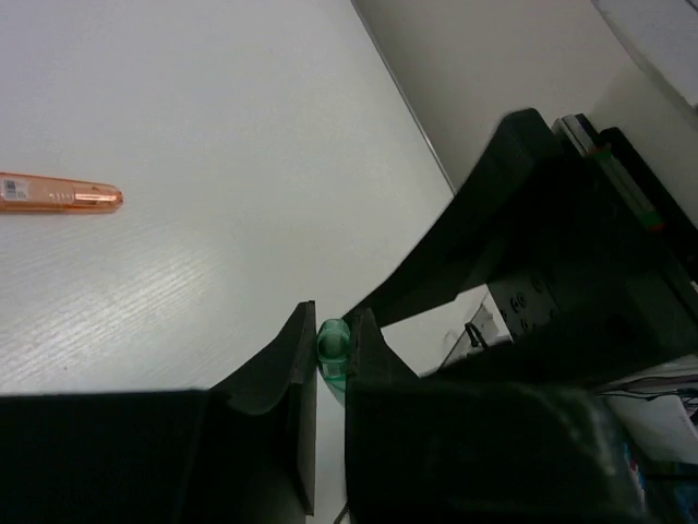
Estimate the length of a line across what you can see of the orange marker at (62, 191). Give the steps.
Real span ~ 2.6 cm
Opposite edges: (62, 178), (62, 213)
Span in pixels = 213 - 178 = 35 px
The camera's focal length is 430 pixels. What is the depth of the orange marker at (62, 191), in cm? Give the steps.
Depth = focal length * real span / span in pixels = 430 * 2.6 / 35 = 31.9 cm
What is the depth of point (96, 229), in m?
0.336
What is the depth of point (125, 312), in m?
0.333
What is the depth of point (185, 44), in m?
0.457
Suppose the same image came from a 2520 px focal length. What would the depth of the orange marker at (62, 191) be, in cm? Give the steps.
Depth = focal length * real span / span in pixels = 2520 * 2.6 / 35 = 187.2 cm
